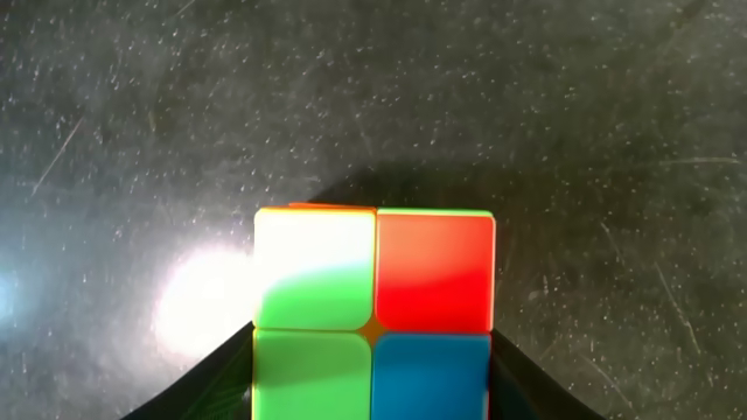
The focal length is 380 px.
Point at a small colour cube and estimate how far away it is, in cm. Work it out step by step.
Position in the image: (312, 365)
Endpoints: (255, 375), (370, 375)
Apparent size = 370 - 255 = 115 px
Real size ≈ 2.5 cm
Distance from the camera = focal length * real size / apparent size = 380 * 2.5 / 115 = 8.3 cm
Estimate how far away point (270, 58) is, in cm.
12.8
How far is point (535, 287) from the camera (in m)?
0.13
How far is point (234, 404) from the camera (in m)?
0.08
